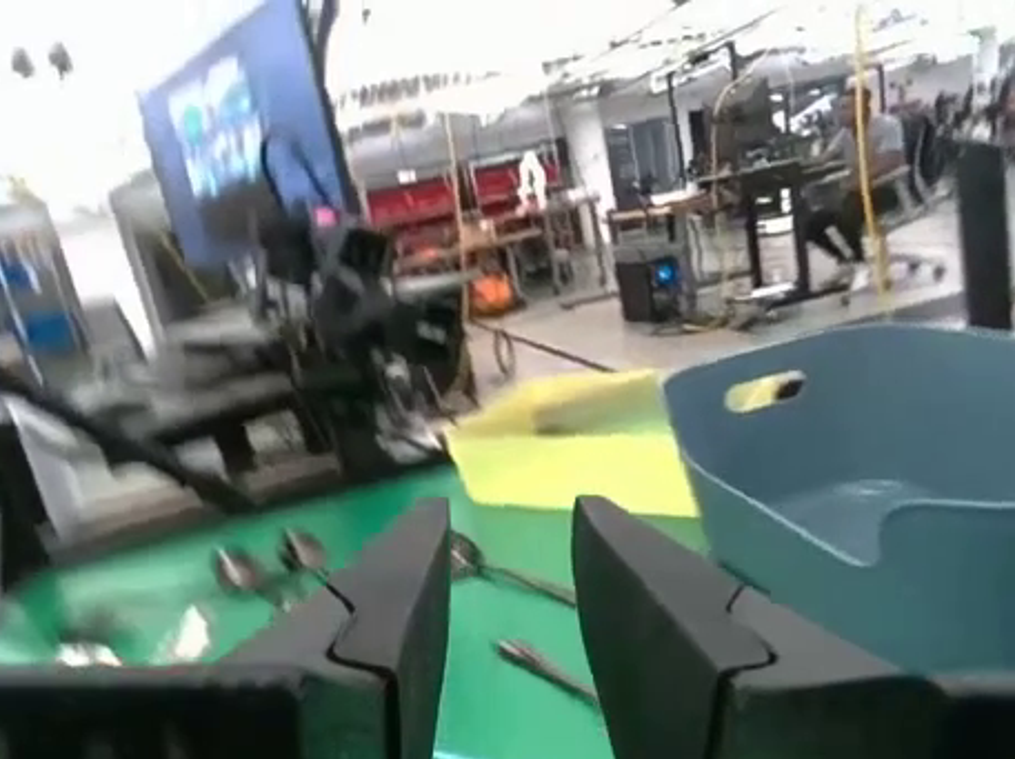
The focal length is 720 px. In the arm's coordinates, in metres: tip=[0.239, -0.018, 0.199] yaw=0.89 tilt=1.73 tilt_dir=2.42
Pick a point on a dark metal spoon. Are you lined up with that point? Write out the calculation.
Dark metal spoon: pixel (469, 564)
Spot straight below the gripper: below the image
Offset right in the image ≈ -0.038 m
Offset up in the image ≈ 0.385 m
Image right, in the arm's axes = (cos(yaw), sin(yaw)) = (cos(0.89), sin(0.89)) = (0.629, 0.777)
Image up, in the arm's axes = (-sin(yaw), cos(yaw)) = (-0.777, 0.629)
Move = offset right * image right + offset up * image up = -0.038 * (0.629, 0.777) + 0.385 * (-0.777, 0.629) = (-0.323, 0.213) m
Goal = tip + move = (0.239, -0.018) + (-0.323, 0.213) = (-0.084, 0.195) m
Length of the move = sqrt((-0.323)^2 + 0.213^2) = 0.387 m
Lined up (within 0.02 m)? 0.387 >= 0.02, so no
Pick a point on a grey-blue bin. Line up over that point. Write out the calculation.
Grey-blue bin: pixel (1002, 551)
Spot straight below the gripper: below the image
Offset right in the image ≈ 0.167 m
Offset up in the image ≈ 0.137 m
Image right, in the arm's axes = (cos(yaw), sin(yaw)) = (cos(0.89), sin(0.89)) = (0.629, 0.777)
Image up, in the arm's axes = (-sin(yaw), cos(yaw)) = (-0.777, 0.629)
Move = offset right * image right + offset up * image up = 0.167 * (0.629, 0.777) + 0.137 * (-0.777, 0.629) = (-0.001, 0.216) m
Goal = tip + move = (0.239, -0.018) + (-0.001, 0.216) = (0.238, 0.198) m
Length of the move = sqrt((-0.001)^2 + 0.216^2) = 0.216 m
Lined up already (within 0.02 m)? 0.216 >= 0.02, so no
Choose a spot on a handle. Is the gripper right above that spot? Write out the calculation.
Handle: pixel (534, 584)
Spot straight below the gripper: below the image
Offset right in the image ≈ 0.004 m
Offset up in the image ≈ 0.342 m
Image right, in the arm's axes = (cos(yaw), sin(yaw)) = (cos(0.89), sin(0.89)) = (0.629, 0.777)
Image up, in the arm's axes = (-sin(yaw), cos(yaw)) = (-0.777, 0.629)
Move = offset right * image right + offset up * image up = 0.004 * (0.629, 0.777) + 0.342 * (-0.777, 0.629) = (-0.263, 0.218) m
Goal = tip + move = (0.239, -0.018) + (-0.263, 0.218) = (-0.024, 0.200) m
Length of the move = sqrt((-0.263)^2 + 0.218^2) = 0.342 m
Lined up (within 0.02 m)? 0.342 >= 0.02, so no
